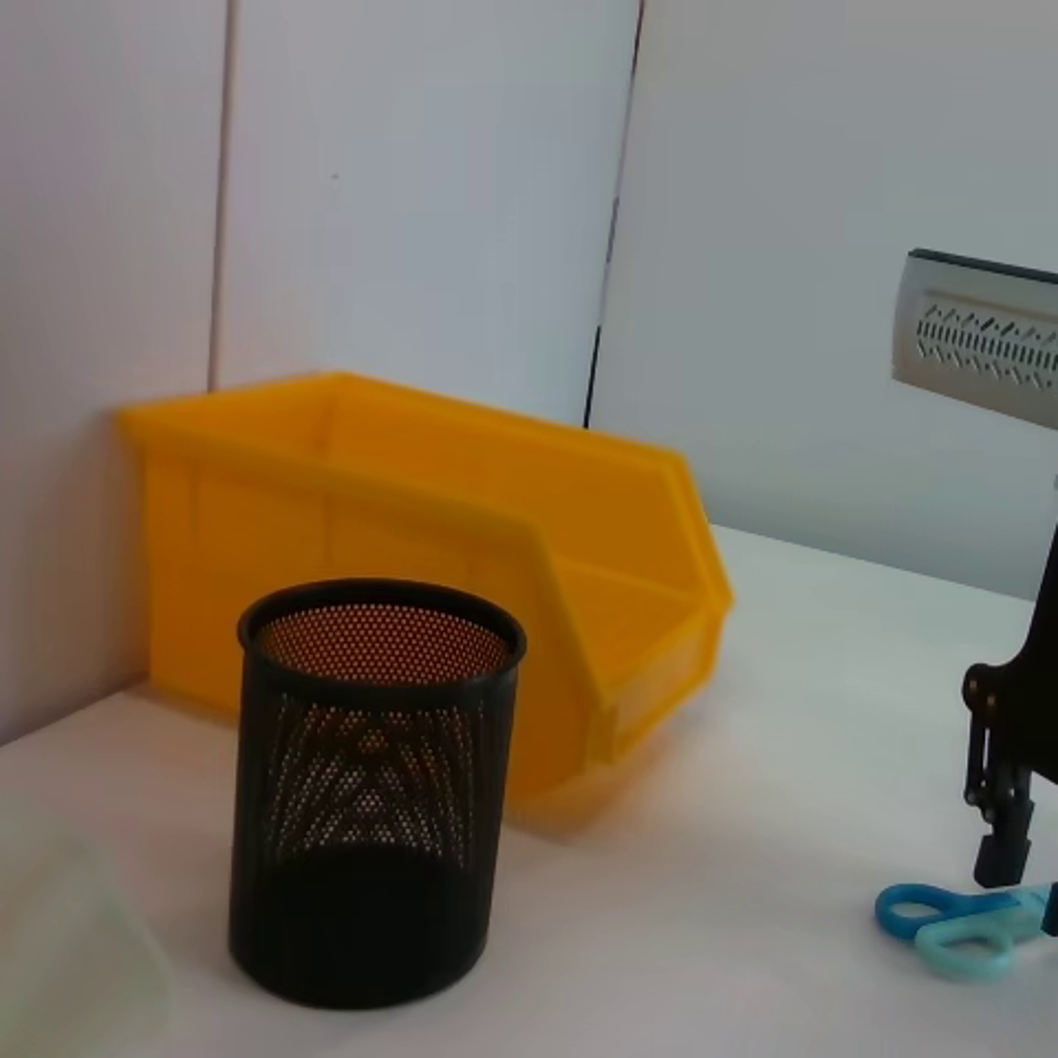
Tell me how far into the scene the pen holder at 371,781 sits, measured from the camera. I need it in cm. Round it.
37 centimeters
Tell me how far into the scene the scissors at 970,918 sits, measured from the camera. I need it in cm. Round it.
47 centimeters
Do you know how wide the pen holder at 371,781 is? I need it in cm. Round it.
8 centimeters
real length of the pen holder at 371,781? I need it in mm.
129 millimeters
